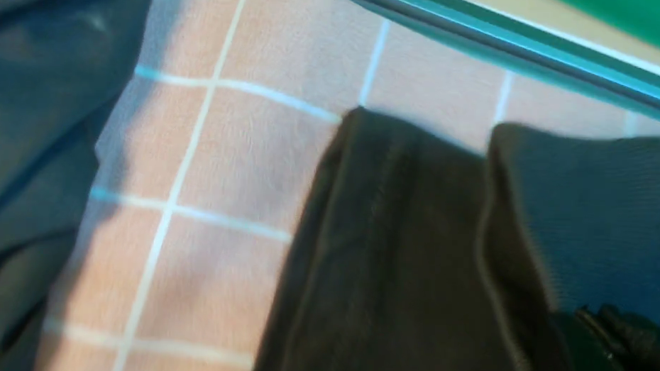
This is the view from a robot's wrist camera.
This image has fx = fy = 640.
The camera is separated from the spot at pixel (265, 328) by 0.182 m.
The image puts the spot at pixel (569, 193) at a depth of 0.172 m.
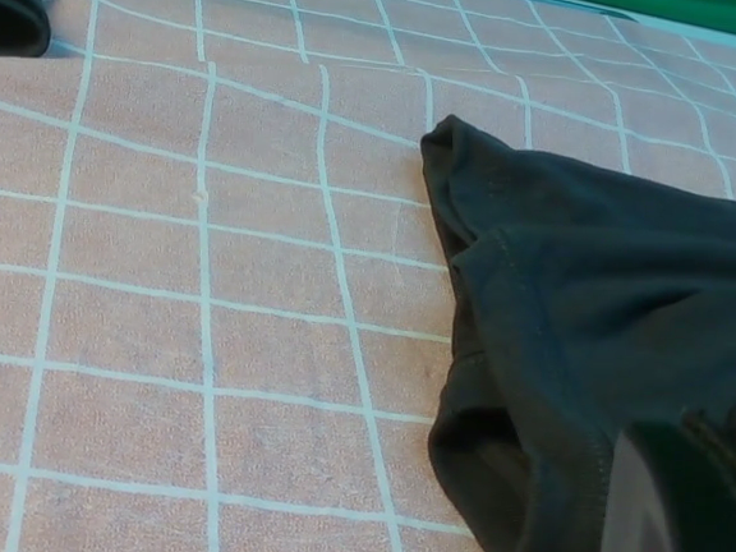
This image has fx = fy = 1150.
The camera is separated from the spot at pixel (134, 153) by 0.412 m.
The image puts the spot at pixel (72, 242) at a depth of 0.364 m.
